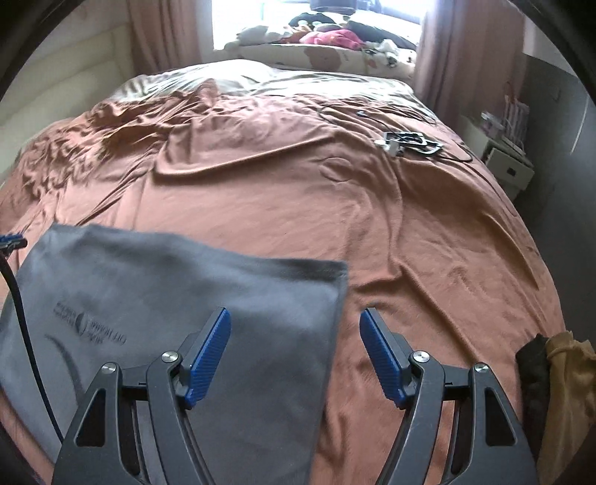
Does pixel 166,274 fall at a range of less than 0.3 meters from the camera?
yes
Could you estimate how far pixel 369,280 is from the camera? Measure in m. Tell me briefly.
Looks like 0.206 meters.
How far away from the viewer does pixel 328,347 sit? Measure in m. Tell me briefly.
0.159 meters from the camera.
